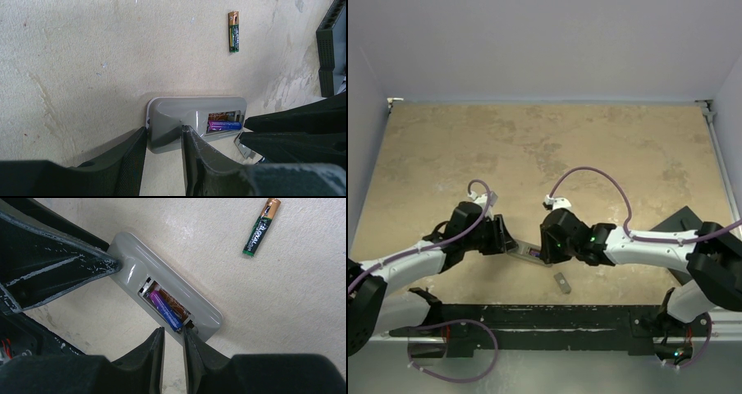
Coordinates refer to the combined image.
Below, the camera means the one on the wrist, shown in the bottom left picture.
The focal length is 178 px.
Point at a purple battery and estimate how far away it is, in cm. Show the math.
Position in the image: (163, 308)
Endpoints: (152, 292), (179, 329)
Size in pixels = √((179 − 152)² + (329 − 292)²) = 46 px
Actual size ≈ 4.2 cm
Depth = focal length × actual size / size in pixels = 178 × 4.2 / 46 = 16.3 cm
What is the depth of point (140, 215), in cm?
17.4
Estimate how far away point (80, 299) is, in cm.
22.8
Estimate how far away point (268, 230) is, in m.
0.14
